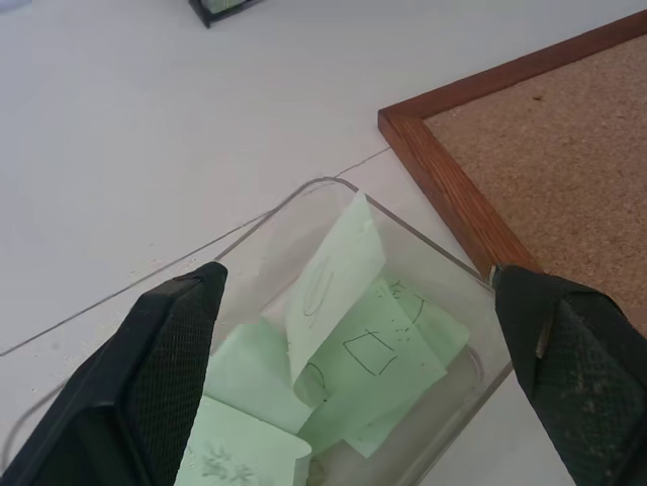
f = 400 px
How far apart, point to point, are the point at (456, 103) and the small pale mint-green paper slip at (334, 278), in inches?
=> It's about 5.9 in.
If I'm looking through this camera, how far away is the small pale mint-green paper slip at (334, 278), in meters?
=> About 0.157 m.
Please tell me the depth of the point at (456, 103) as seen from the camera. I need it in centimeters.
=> Roughly 23.9 cm.
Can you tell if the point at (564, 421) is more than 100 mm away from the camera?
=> no
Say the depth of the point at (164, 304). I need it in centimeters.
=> Around 7.2 cm.
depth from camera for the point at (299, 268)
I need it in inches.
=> Estimated at 8.2 in.
